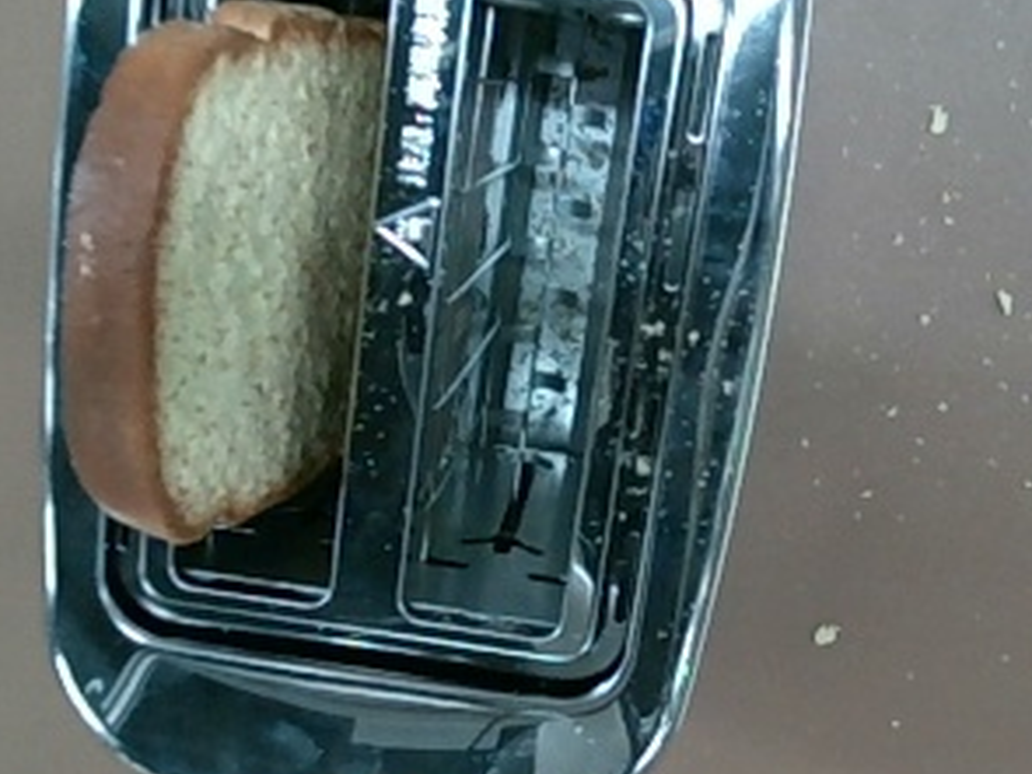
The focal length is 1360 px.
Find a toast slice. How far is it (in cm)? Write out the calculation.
Position in the image: (222, 180)
Edges: (179, 541), (244, 2)
Size in the image = √((244 − 179)² + (541 − 2)²) = 543 px
True size ≈ 10.6 cm
Depth = focal length × true size ÷ size in the image = 1360 × 10.6 ÷ 543 = 26.5 cm
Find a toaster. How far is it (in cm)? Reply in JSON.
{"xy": [449, 642], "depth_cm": 30.2}
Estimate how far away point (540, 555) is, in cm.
30.2
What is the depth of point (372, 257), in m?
0.282
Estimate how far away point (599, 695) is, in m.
0.304
